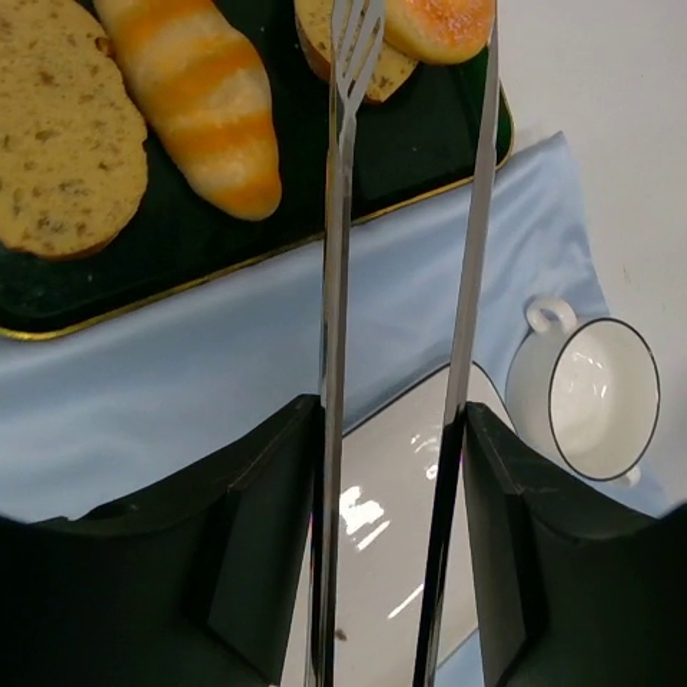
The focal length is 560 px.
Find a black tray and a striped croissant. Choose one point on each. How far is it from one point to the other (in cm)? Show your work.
Black tray: pixel (179, 244), depth ≈ 27.7 cm
Striped croissant: pixel (196, 78), depth ≈ 24.9 cm
Gap in the image plane ≈ 7.2 cm
Depth gap = 27.7 - 24.9 = 2.8 cm
Total distance = √(gap in the image plane² + depth gap²) = √(7.2² + 2.8²) = 7.7 cm
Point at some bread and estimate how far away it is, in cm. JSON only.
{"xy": [49, 132], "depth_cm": 23.0}
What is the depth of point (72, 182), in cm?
23.4
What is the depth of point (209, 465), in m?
0.10
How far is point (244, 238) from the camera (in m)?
0.29
